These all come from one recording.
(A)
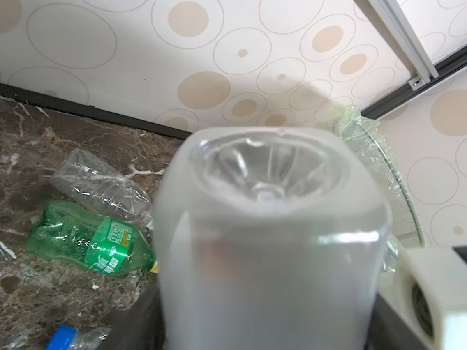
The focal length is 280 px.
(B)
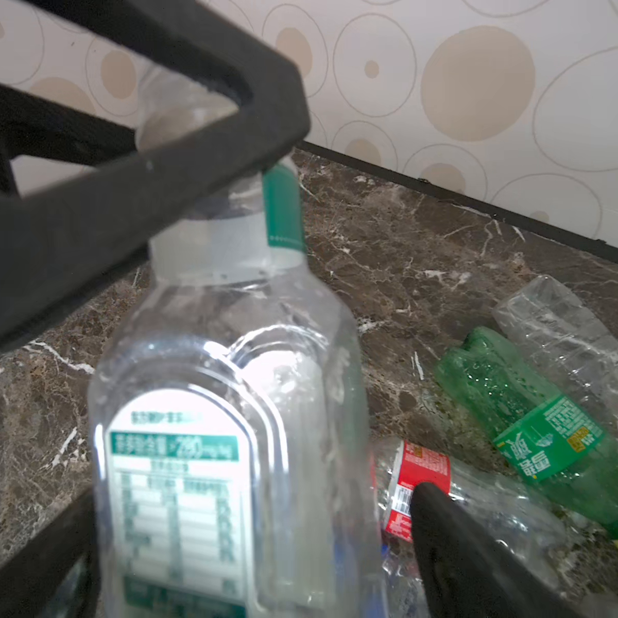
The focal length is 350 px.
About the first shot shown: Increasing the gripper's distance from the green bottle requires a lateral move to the right.
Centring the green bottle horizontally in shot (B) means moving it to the left.
